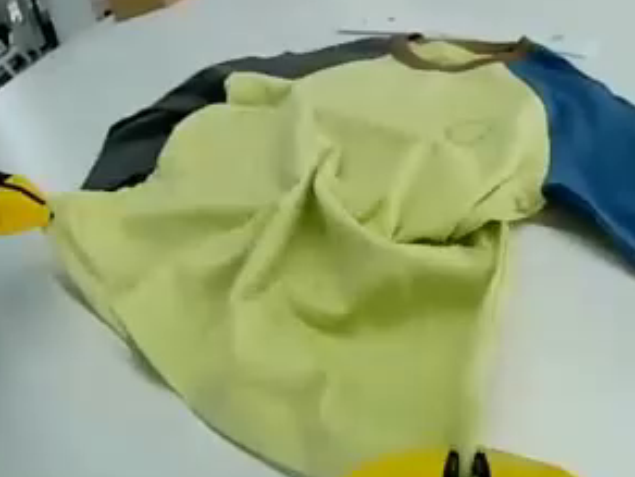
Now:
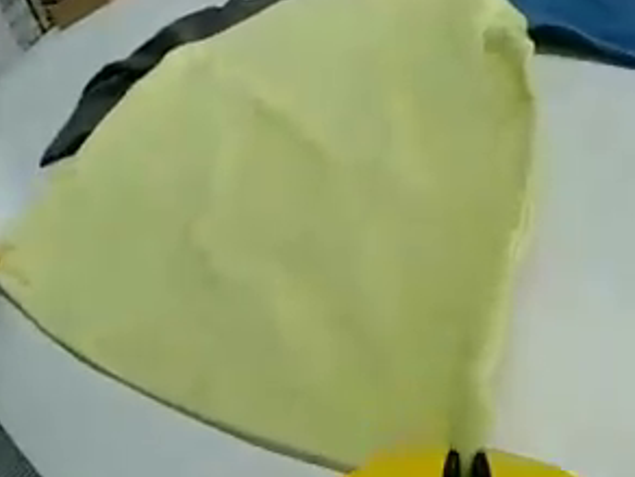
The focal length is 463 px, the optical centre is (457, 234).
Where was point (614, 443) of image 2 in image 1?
out of view
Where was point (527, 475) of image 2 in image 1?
on the gripper
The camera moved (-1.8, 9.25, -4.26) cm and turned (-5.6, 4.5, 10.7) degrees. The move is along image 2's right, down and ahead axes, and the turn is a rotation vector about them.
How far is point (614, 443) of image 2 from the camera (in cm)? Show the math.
Match in image 1: out of view, so can't triangulate
Estimated depth ≈ 11.7 cm
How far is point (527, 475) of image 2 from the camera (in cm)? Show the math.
Match in image 1: it moves with the camera, so can't triangulate
Estimated depth ≈ 9.0 cm
